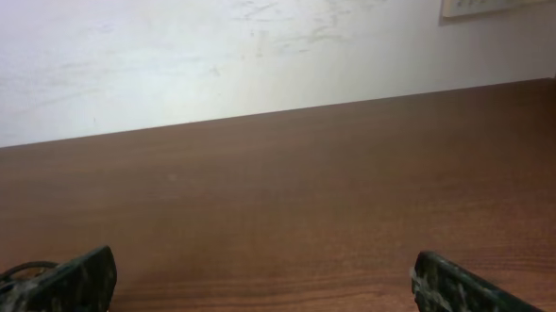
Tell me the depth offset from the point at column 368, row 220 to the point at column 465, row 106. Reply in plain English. Depth difference is 208 mm.
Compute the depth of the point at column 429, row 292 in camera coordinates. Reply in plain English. Close to 88 mm.
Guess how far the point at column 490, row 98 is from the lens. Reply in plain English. Estimated at 562 mm.
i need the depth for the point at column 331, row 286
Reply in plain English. Roughly 272 mm.
